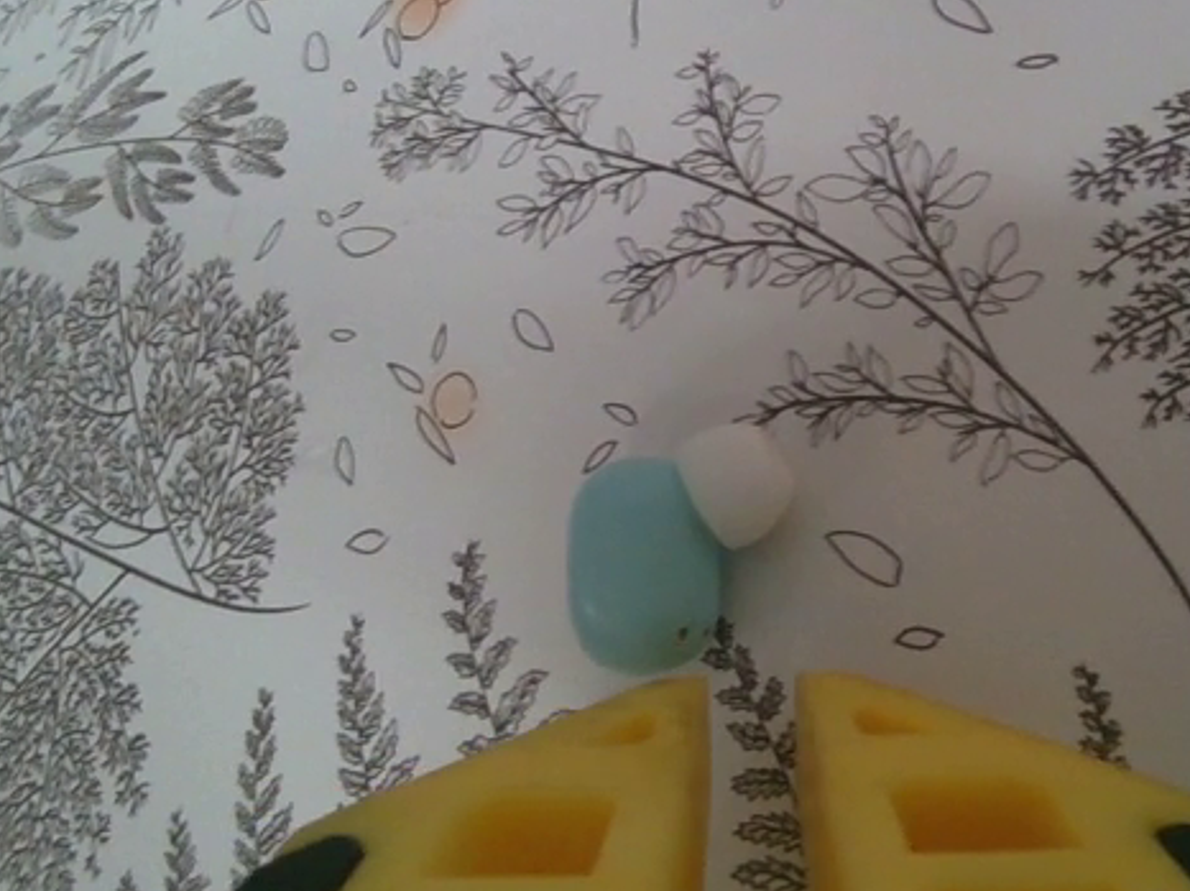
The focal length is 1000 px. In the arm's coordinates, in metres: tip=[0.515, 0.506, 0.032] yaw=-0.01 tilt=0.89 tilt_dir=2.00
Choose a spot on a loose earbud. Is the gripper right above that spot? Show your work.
Loose earbud: at (644, 562)
Spot straight below the gripper: (780, 719)
Gap right in the image ≈ -0.011 m
Gap up in the image ≈ 0.015 m
Image right, in the arm's axes = (cos(yaw), sin(yaw)) = (cos(-0.01), sin(-0.01)) = (1.000, -0.010)
Image up, in the arm's axes = (-sin(yaw), cos(yaw)) = (0.010, 1.000)
Move = gap right × image right + gap up × image up = -0.011 × (1.000, -0.010) + 0.015 × (0.010, 1.000) = (-0.011, 0.015) m
Goal = tip + move = (0.515, 0.506) + (-0.011, 0.015) = (0.504, 0.521) m
Distance to move = √((-0.011)² + 0.015²) = 0.019 m
Lined up (within 0.02 m)? 0.019 < 0.02, so yes
